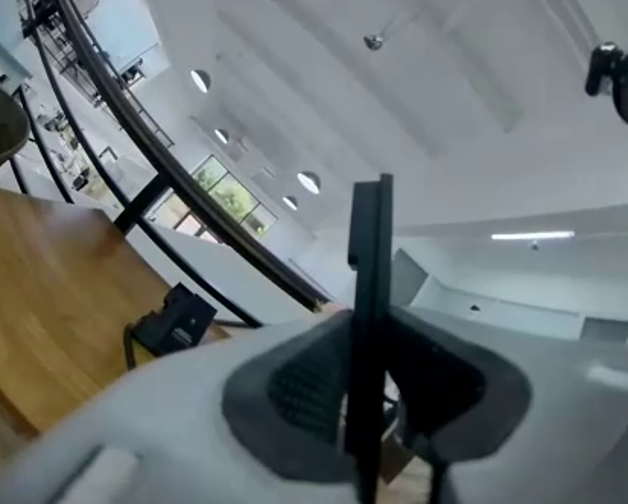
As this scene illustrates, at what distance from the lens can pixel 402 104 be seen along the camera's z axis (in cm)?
280.4

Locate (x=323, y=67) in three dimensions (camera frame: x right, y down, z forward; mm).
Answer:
(39, -3081, 3126)

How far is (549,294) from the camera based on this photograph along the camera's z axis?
2142mm

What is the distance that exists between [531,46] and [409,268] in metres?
3.79

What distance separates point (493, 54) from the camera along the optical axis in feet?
4.29

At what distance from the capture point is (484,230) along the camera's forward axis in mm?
1793

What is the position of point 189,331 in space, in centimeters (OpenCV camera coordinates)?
(-30.6, 20.1, 55.9)

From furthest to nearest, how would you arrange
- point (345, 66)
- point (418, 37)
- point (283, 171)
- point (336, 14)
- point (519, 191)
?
point (283, 171), point (345, 66), point (336, 14), point (418, 37), point (519, 191)

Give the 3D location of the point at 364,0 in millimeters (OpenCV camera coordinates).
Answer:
(479, -3058, 1746)

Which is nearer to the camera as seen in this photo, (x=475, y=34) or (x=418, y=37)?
(x=475, y=34)

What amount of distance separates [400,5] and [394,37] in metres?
0.43

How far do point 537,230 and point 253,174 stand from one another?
717.8 centimetres

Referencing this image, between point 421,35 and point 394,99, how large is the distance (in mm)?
1126

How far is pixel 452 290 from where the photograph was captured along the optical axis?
3885 mm

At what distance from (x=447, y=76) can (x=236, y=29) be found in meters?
4.29

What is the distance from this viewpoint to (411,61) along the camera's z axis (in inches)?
82.31

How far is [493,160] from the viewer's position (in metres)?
1.88

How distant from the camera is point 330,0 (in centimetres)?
199.8

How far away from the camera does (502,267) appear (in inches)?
117.09

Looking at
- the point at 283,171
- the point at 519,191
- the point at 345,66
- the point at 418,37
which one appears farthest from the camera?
the point at 283,171

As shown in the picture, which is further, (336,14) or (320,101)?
(320,101)

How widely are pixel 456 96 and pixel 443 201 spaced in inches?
54.90

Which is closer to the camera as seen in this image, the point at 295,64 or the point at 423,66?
the point at 423,66
